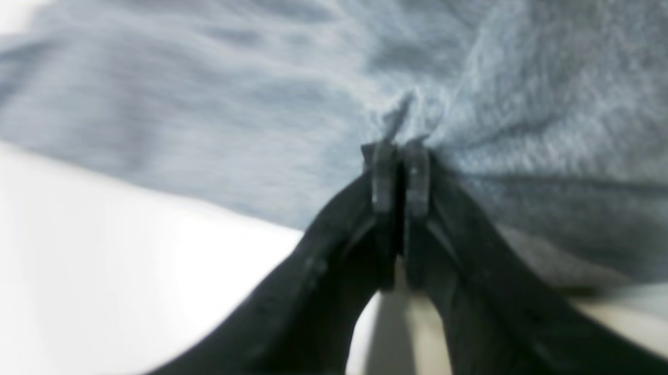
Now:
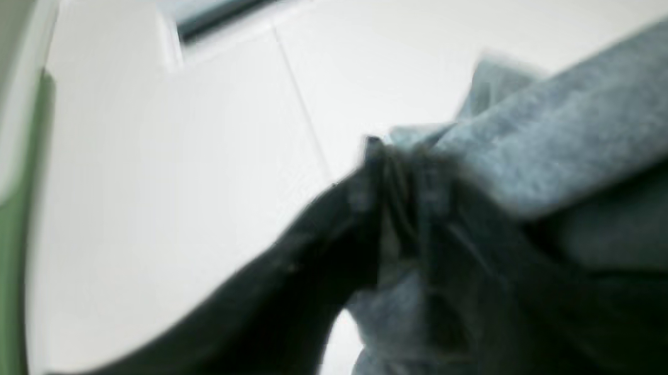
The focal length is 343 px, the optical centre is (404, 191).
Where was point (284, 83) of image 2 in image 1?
out of view
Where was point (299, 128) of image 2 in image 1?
out of view
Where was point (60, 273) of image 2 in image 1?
out of view
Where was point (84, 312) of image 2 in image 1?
out of view
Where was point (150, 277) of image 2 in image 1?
out of view
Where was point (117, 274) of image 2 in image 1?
out of view
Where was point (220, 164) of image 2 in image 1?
out of view
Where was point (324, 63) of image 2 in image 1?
out of view
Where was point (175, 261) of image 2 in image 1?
out of view
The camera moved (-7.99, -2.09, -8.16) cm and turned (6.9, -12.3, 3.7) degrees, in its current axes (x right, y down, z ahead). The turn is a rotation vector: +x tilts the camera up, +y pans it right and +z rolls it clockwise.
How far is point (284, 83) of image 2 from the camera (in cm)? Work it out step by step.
Same point in image 1: out of view, so can't triangulate
Depth ≈ 31.7 cm
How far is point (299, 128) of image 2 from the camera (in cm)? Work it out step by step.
Same point in image 1: out of view, so can't triangulate
Depth ≈ 29.5 cm
